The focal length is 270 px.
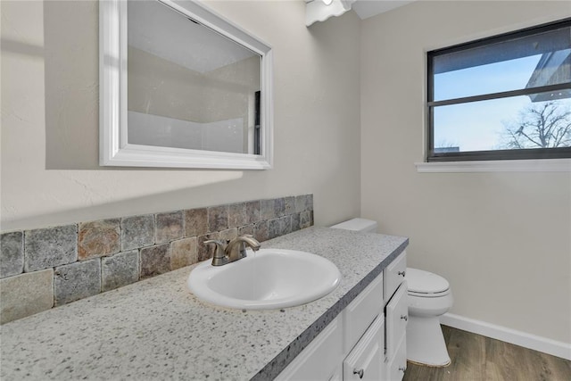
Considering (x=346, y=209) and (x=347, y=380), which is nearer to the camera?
(x=347, y=380)

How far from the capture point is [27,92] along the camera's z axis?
605 millimetres

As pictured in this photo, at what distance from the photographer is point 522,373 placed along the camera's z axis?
4.98 ft

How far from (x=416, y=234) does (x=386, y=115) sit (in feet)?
3.23

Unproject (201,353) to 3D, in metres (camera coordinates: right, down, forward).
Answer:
(-0.15, 0.29, 0.47)

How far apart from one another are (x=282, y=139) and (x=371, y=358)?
103cm

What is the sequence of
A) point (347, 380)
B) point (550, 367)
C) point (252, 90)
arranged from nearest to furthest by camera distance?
point (347, 380) → point (252, 90) → point (550, 367)

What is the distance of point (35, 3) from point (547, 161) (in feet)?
7.90

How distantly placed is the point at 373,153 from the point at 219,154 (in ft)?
5.26

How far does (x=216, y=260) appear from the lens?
0.89 meters

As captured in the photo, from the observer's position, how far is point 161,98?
0.85 metres

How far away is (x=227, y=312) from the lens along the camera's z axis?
0.61 metres

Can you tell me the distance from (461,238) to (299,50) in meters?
1.70

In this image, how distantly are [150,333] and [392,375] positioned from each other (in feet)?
3.60

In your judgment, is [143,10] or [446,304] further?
[446,304]

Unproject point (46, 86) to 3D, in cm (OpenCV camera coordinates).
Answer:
(-56, -24, 63)

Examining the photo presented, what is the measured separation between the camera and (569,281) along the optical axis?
1.62 meters

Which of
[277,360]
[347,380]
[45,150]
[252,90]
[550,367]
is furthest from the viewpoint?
[550,367]

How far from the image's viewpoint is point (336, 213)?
1.96m

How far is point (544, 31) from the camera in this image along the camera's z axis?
5.70 feet

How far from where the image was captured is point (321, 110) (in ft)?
5.81

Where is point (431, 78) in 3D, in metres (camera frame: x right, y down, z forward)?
(1.14, -0.88, 2.11)

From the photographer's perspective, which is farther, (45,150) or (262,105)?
(262,105)
